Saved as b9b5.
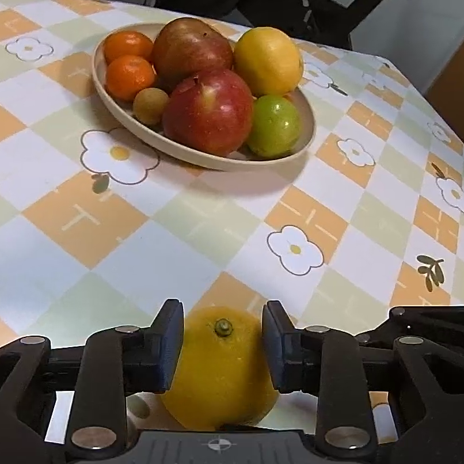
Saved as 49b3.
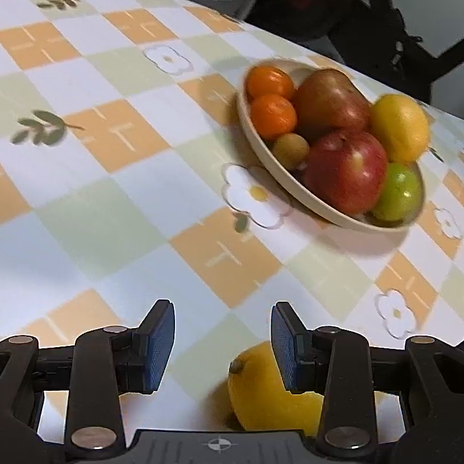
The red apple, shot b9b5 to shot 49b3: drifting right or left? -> right
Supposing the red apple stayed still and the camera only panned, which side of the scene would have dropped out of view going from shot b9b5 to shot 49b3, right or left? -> right
